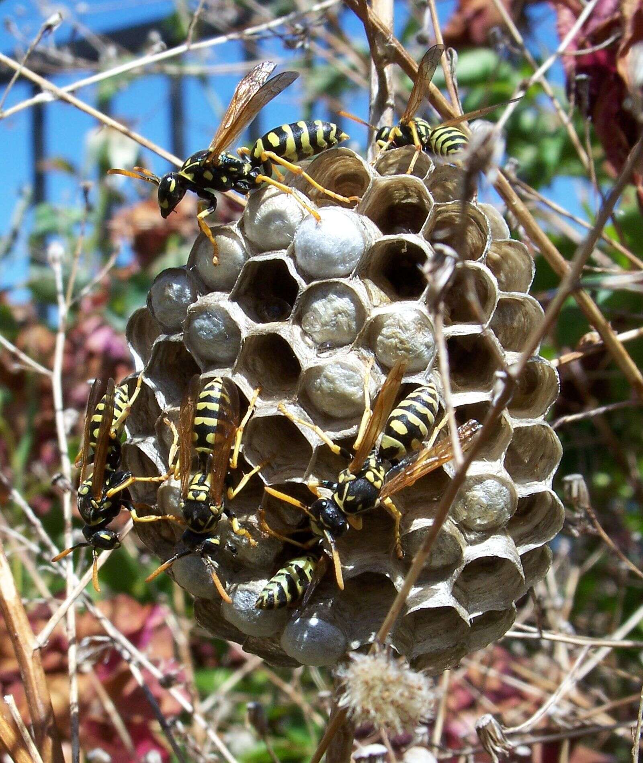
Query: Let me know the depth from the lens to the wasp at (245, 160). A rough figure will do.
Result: 11 centimeters.
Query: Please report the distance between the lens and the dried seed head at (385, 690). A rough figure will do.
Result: 9 centimeters.
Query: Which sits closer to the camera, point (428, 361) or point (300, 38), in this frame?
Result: Point (428, 361).
